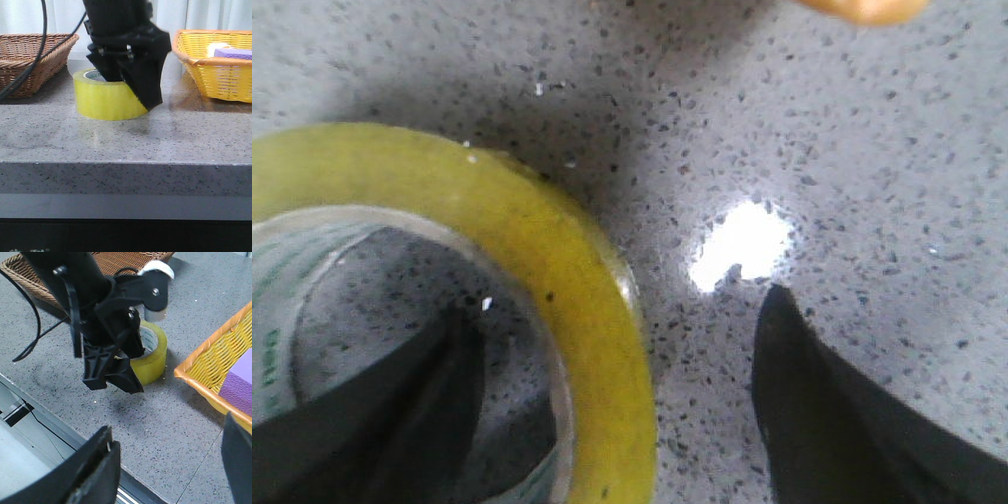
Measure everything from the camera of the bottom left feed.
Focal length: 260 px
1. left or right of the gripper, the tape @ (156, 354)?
left
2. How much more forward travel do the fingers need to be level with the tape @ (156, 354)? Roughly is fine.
0.28 m
